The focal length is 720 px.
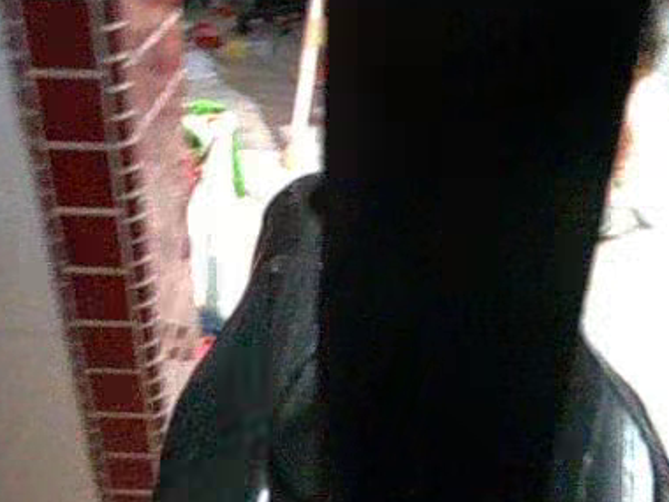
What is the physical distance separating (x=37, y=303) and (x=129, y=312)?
0.07 m

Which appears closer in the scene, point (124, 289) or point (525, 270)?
point (525, 270)

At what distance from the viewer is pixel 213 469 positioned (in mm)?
61

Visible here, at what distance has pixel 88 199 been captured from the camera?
49.4 cm

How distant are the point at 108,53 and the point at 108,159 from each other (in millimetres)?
73

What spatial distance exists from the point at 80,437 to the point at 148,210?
0.24 meters

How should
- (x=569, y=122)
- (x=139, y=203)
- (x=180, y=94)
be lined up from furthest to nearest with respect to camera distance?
(x=180, y=94) > (x=139, y=203) > (x=569, y=122)

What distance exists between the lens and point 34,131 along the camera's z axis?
468mm

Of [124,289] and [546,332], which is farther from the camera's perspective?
[124,289]

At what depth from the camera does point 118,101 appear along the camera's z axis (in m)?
0.46

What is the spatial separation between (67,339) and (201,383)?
0.54 m

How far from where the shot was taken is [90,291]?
0.54m

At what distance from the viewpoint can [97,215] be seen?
1.645 ft

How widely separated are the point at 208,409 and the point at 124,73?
0.42m

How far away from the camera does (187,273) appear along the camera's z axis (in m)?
0.68

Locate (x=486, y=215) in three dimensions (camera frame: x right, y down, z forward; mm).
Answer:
(10, -2, 47)

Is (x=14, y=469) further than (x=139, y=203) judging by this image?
Yes

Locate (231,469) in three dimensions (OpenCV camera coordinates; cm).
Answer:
(-0.9, 1.8, 6.1)

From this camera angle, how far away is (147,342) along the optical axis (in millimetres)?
568

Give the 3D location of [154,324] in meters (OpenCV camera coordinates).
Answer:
(-0.140, 0.057, 0.563)

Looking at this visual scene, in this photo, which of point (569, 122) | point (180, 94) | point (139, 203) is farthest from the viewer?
point (180, 94)

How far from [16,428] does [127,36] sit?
0.38 metres

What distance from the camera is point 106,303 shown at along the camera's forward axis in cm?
54.6
